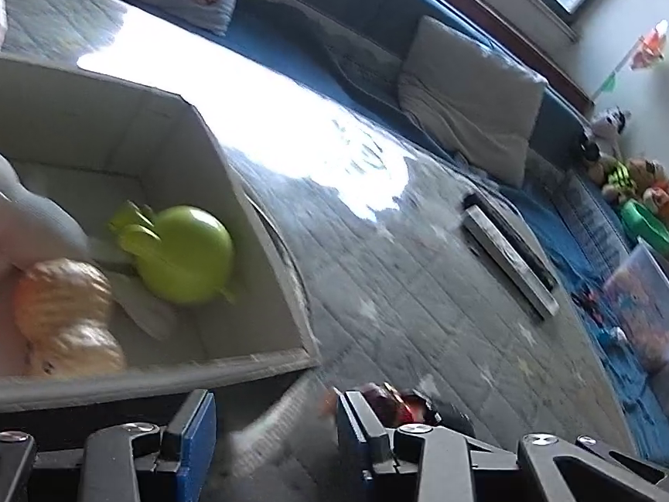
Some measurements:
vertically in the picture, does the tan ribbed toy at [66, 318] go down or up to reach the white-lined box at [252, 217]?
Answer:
up
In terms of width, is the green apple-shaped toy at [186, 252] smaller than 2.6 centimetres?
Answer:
nope
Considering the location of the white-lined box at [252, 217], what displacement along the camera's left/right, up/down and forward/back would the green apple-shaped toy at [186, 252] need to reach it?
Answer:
3.0 centimetres right, then 1.8 centimetres up, then 2.5 centimetres forward
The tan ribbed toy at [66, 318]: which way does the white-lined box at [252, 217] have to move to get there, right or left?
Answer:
left
